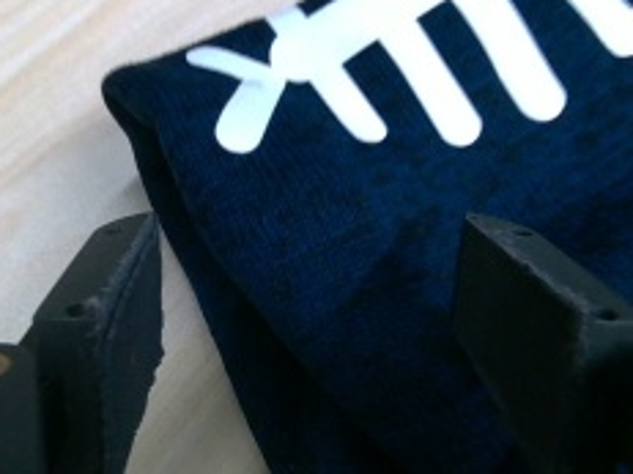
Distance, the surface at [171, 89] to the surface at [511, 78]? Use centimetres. around 8.8 cm
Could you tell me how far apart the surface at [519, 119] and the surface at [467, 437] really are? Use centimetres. around 7.9 cm
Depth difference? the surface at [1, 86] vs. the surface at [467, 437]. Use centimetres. around 4.1 cm
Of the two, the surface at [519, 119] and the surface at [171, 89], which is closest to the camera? the surface at [171, 89]
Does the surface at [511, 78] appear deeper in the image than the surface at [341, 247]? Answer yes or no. yes
